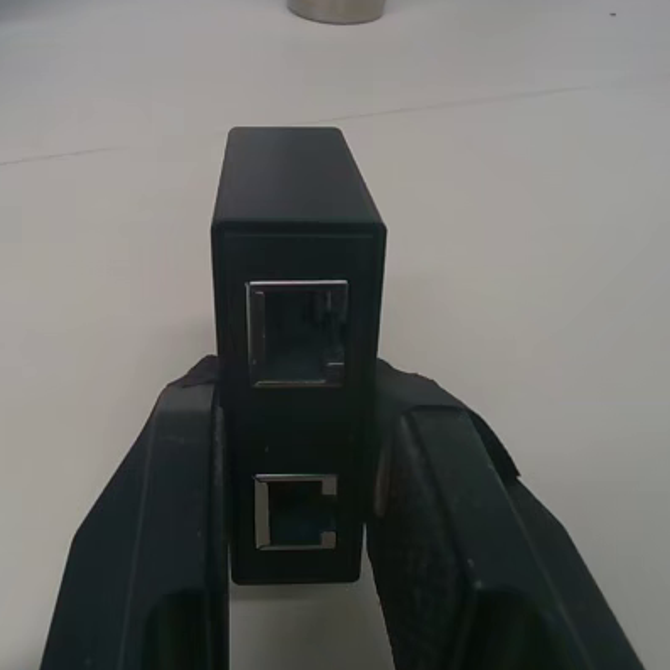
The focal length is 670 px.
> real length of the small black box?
around 6.9 centimetres
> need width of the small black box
around 1.9 centimetres
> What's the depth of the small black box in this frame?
around 7.7 centimetres
